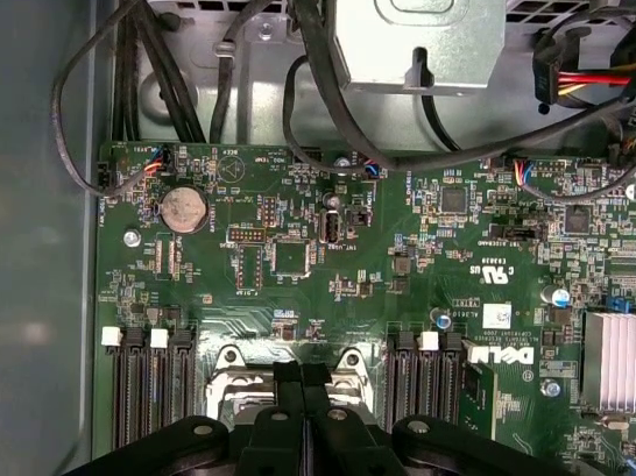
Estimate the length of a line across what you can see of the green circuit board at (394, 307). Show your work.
Real span ≈ 22.5 cm
Opposite edges: (96, 298), (583, 314)
Apparent span = √((583 - 96)² + (314 - 298)²) = 487 px
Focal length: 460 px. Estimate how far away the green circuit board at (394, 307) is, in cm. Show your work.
Depth = focal length · real span / apparent span = 460 · 22.5 / 487 = 21.3 cm
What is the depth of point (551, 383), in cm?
21.0
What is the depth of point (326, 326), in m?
0.211
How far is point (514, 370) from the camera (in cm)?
21.2
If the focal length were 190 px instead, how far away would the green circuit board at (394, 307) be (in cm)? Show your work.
Depth = focal length · real span / apparent span = 190 · 22.5 / 487 = 8.8 cm
